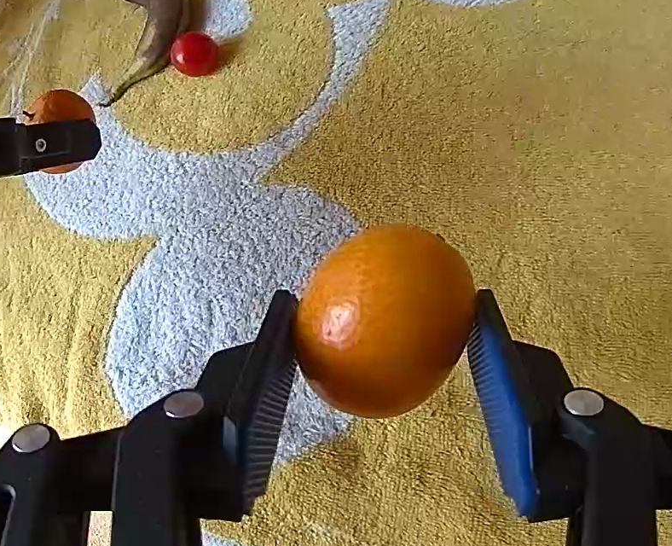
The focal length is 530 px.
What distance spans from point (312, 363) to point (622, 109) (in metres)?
0.194

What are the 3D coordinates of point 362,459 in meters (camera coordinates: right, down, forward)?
(0.009, 0.077, 0.207)

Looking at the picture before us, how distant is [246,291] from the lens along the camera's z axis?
0.249 meters

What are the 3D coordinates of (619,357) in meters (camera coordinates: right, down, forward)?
(0.109, 0.037, 0.184)

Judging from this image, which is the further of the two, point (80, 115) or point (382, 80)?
point (382, 80)

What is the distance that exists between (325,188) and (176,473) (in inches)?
7.76

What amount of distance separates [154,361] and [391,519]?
0.136 meters

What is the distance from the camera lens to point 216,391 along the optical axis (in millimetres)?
89

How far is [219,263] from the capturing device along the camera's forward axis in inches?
10.19

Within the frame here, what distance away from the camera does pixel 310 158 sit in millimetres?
261

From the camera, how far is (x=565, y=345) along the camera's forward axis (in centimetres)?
19.2

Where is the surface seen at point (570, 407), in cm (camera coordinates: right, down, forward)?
(3.6, 2.2, 7.5)

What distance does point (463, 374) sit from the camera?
0.672 feet

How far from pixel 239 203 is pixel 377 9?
139 millimetres

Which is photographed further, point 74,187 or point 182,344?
point 74,187

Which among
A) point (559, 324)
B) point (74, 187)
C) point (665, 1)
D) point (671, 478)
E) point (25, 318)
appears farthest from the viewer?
point (74, 187)

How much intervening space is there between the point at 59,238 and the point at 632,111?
13.27 inches

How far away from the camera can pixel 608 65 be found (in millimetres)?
219

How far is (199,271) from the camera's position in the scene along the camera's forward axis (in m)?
0.261

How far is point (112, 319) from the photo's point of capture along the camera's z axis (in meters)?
0.272

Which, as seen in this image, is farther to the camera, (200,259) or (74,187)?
(74,187)

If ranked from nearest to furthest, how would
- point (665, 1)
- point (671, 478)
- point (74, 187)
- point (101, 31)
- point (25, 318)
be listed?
point (671, 478), point (665, 1), point (25, 318), point (74, 187), point (101, 31)

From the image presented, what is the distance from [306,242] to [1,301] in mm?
224
